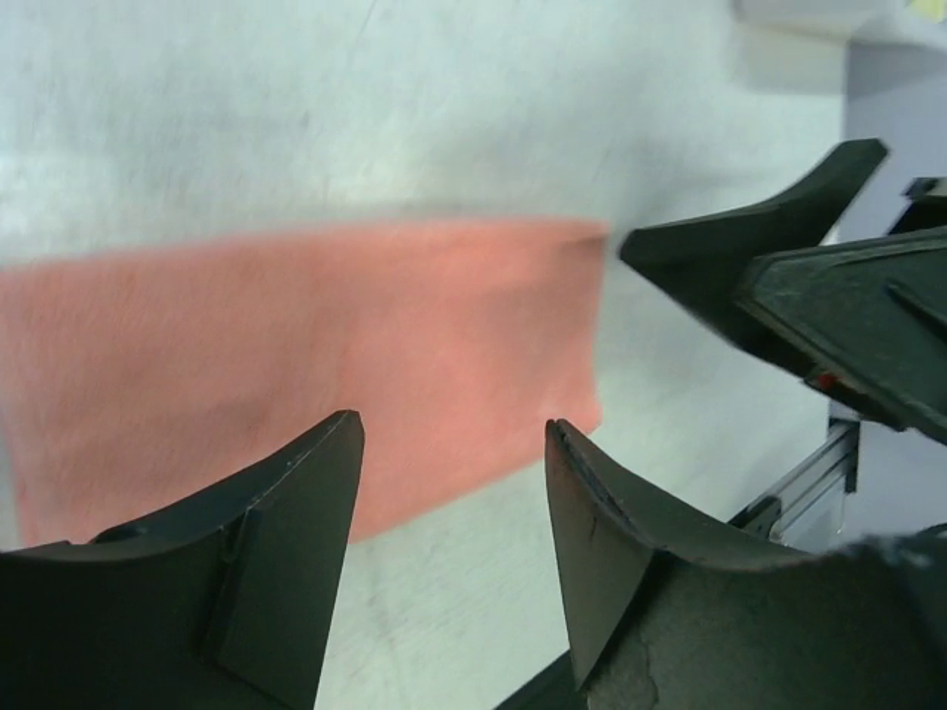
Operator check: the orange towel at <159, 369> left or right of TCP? left
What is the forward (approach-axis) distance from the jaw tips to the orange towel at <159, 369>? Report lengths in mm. 40
